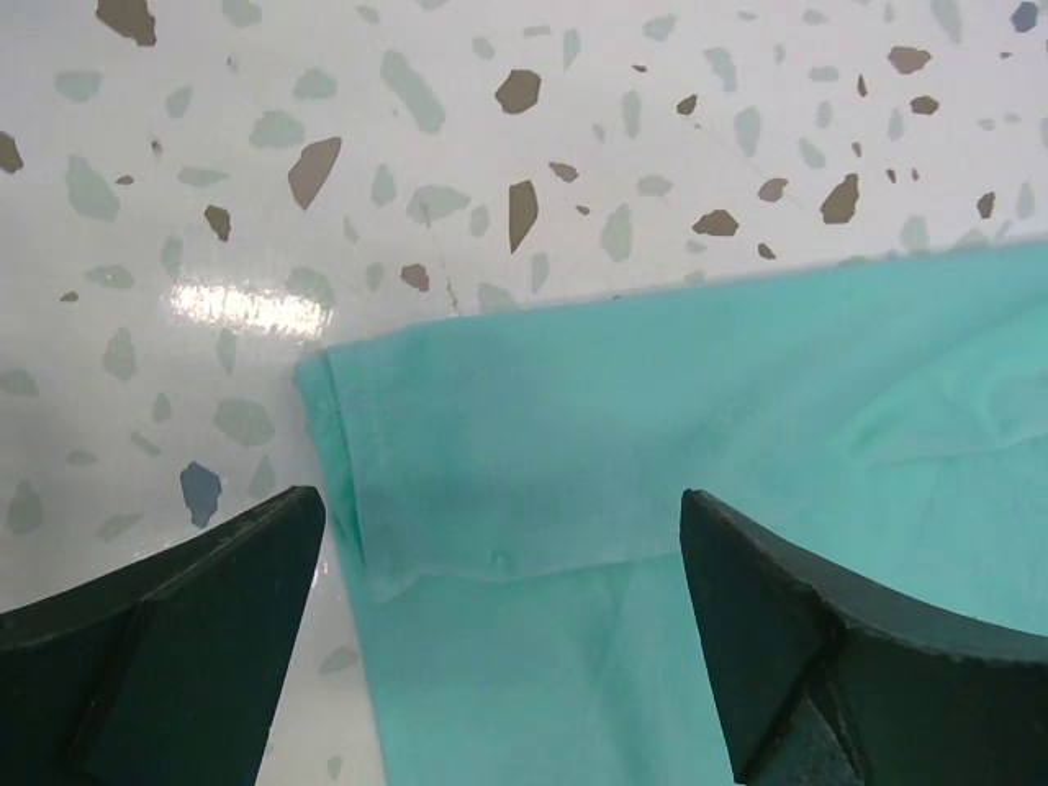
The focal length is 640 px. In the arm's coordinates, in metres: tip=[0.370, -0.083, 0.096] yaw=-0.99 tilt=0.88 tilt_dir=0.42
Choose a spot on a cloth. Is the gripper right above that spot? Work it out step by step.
Cloth: pixel (511, 457)
Going straight down, the gripper lands at: (463, 469)
Gap right in the picture ≈ 0.018 m
Gap up in the picture ≈ 0.005 m
Picture right, in the arm's axes = (cos(yaw), sin(yaw)) = (cos(-0.99), sin(-0.99)) = (0.549, -0.836)
Picture up, in the arm's axes = (-sin(yaw), cos(yaw)) = (0.836, 0.549)
Move = gap right × picture right + gap up × picture up = 0.018 × (0.549, -0.836) + 0.005 × (0.836, 0.549) = (0.014, -0.012) m
Goal = tip + move = (0.370, -0.083) + (0.014, -0.012) = (0.384, -0.095) m
Distance to move = √(0.014² + (-0.012)²) = 0.018 m
Lined up (within 0.02 m)? 0.018 < 0.02, so yes
